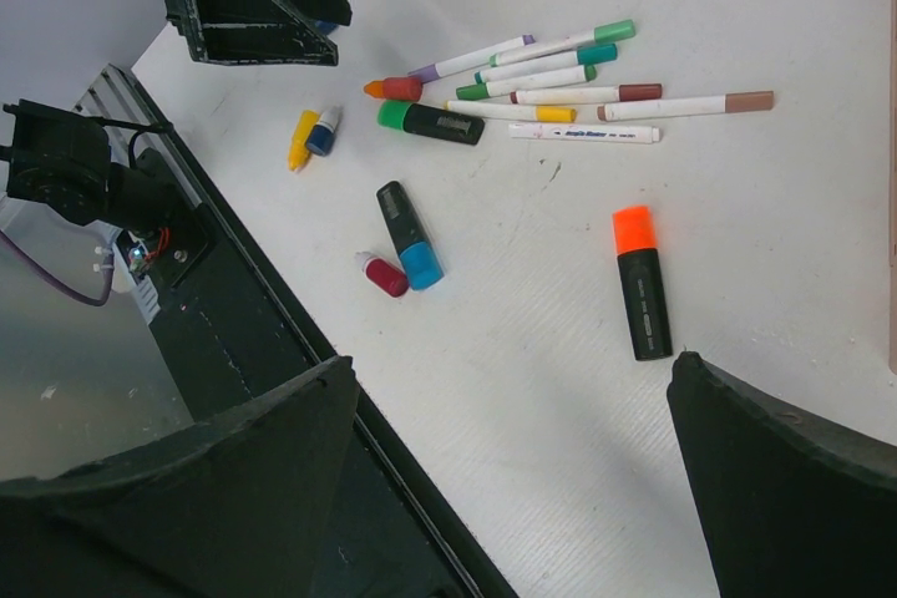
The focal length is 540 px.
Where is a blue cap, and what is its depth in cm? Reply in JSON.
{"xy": [417, 261], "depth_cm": 43.0}
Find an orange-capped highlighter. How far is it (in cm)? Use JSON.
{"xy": [634, 231], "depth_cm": 36.6}
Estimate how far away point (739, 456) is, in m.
0.104
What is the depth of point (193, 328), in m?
0.533
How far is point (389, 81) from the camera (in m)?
0.490
